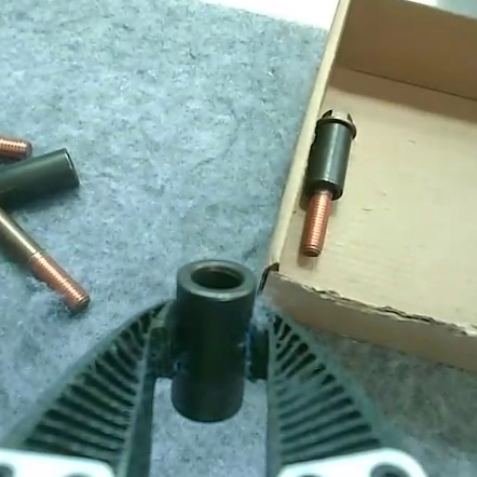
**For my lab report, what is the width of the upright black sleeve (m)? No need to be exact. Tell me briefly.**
About 0.02 m, judging by the image.

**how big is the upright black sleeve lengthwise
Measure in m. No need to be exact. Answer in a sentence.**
I make the upright black sleeve about 0.04 m.

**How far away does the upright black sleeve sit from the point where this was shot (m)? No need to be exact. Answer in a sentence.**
It's 0.12 m away.

